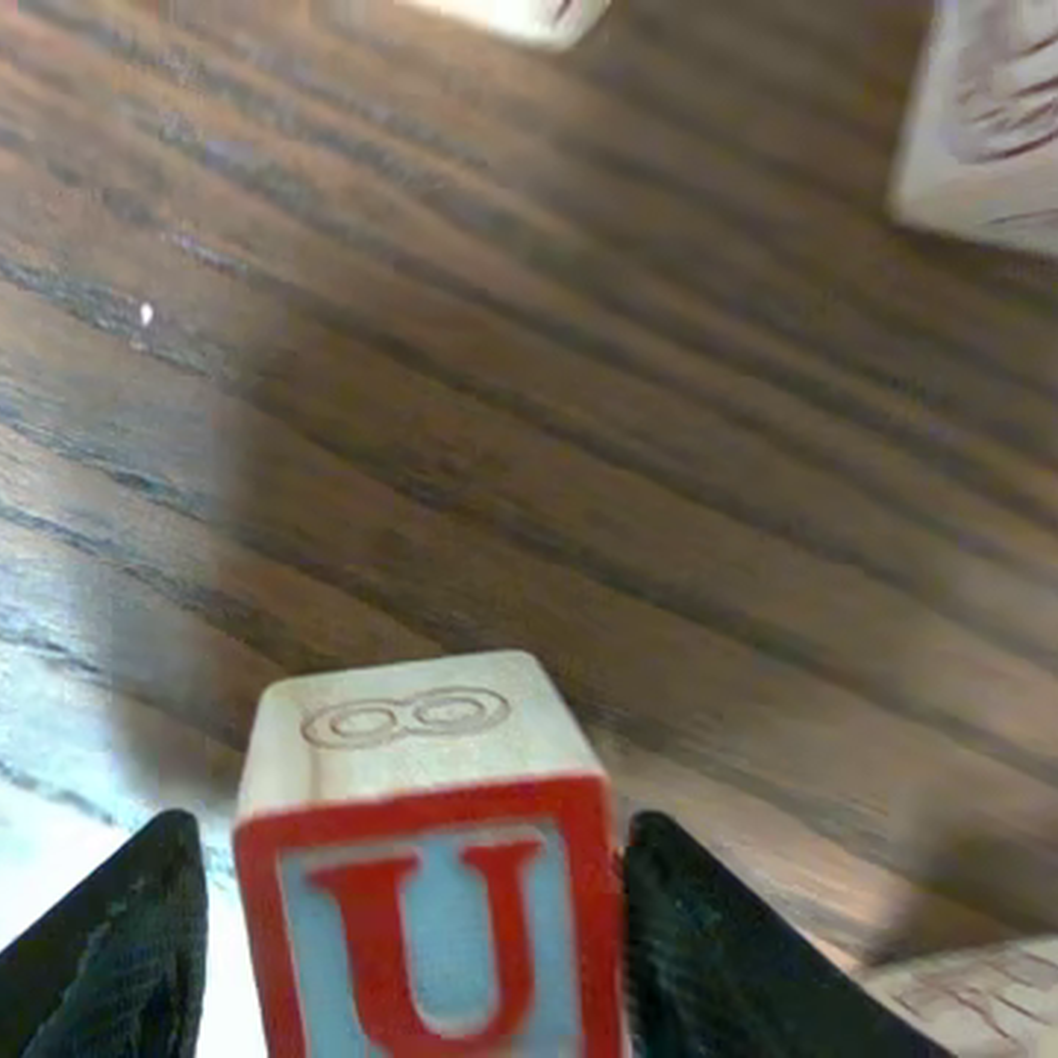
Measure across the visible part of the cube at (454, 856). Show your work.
True size ≈ 3.0 cm
Edge pixels: (239, 862), (612, 853)
Size in pixels = √((612 − 239)² + (862 − 853)²) = 373 px
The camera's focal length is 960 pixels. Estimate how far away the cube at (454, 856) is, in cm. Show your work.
Depth = focal length × true size ÷ size in pixels = 960 × 3.0 ÷ 373 = 7.7 cm
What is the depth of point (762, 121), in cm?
9.5
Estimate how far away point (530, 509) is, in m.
0.101
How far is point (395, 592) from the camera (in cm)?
10.2
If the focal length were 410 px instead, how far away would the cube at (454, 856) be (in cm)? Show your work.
Depth = focal length × true size ÷ size in pixels = 410 × 3.0 ÷ 373 = 3.3 cm
